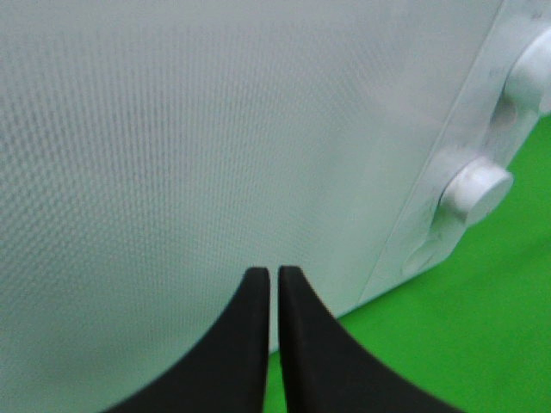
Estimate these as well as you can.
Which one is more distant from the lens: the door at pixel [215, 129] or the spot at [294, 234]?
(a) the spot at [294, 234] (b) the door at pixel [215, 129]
(a) the spot at [294, 234]
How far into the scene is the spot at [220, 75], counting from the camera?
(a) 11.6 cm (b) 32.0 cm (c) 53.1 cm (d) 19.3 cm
(a) 11.6 cm
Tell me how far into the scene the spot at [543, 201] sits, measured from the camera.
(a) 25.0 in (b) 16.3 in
(b) 16.3 in
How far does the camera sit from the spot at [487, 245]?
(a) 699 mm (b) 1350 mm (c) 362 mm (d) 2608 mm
(c) 362 mm
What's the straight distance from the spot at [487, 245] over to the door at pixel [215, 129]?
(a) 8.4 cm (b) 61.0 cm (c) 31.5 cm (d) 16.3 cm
(c) 31.5 cm
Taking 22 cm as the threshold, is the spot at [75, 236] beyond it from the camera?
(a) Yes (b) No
(b) No
